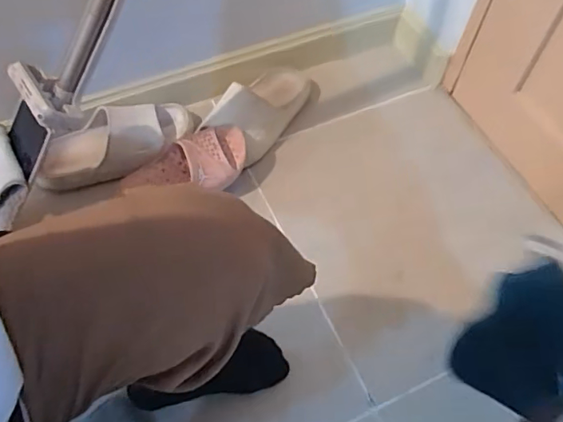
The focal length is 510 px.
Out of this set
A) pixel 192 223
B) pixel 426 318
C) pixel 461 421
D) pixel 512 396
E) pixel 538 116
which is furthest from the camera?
pixel 538 116

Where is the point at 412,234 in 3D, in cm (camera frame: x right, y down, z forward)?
(21.5, 3.9, 83.6)

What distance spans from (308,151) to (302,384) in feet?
1.40

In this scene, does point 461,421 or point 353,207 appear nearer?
point 461,421

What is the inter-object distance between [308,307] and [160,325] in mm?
423

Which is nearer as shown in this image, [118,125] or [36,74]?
[36,74]

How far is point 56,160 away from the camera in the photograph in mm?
898

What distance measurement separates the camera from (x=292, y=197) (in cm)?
89.8

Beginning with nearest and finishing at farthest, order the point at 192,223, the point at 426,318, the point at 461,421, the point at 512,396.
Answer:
the point at 192,223 → the point at 512,396 → the point at 461,421 → the point at 426,318

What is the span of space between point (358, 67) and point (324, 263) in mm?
497

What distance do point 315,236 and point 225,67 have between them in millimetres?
376

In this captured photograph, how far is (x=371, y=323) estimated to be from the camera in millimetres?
799

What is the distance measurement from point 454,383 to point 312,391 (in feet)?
0.68

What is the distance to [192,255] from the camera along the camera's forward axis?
37.9cm

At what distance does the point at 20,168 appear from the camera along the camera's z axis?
0.74m

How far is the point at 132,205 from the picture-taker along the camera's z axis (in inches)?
15.42

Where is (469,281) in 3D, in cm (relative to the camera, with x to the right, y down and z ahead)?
(28.7, 10.8, 77.8)

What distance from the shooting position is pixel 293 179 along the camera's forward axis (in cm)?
91.4

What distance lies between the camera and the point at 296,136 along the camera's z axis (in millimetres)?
972

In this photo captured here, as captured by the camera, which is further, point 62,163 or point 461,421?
point 62,163

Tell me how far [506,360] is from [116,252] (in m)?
0.45

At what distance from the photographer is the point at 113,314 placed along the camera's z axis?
38.6 centimetres

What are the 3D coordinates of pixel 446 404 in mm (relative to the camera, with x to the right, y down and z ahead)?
(232, 274, 718)
